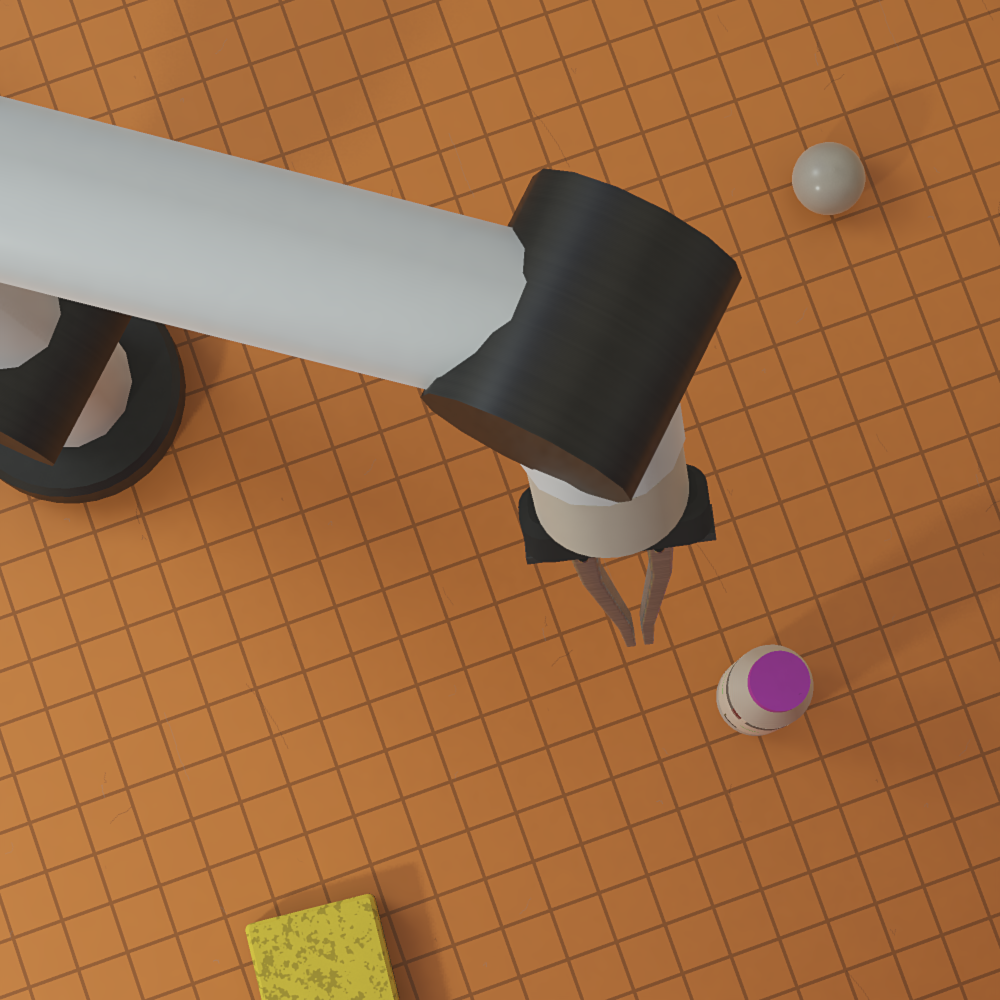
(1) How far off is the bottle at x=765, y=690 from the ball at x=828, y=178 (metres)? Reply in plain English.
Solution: My estimate is 0.30 meters.
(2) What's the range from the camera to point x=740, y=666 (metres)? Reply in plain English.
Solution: Depth: 1.38 meters.
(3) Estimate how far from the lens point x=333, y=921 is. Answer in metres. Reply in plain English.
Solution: Somewhere near 1.43 meters.
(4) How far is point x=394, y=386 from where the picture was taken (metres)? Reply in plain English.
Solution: Close to 1.50 meters.
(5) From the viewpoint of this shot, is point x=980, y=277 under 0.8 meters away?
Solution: nope
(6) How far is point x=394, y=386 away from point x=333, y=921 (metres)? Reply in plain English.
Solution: 0.29 meters
